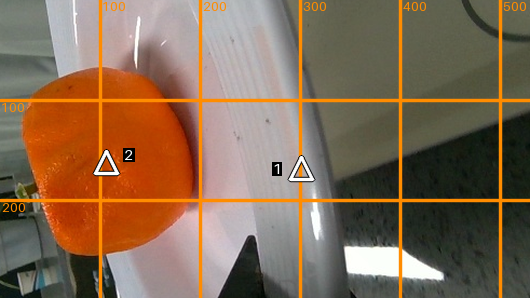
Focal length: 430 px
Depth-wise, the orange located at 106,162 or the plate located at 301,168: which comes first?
The plate

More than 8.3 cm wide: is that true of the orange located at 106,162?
No

